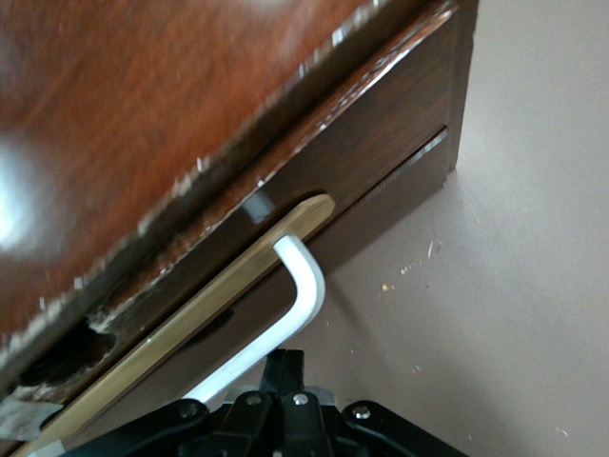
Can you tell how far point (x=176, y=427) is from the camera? approx. 10.2cm
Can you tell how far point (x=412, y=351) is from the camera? approx. 26.8cm
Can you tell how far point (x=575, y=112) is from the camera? approx. 24.7cm
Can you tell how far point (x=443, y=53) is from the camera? approx. 10.3cm
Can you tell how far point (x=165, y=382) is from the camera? approx. 25.1cm
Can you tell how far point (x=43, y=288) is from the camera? approx. 10.6cm
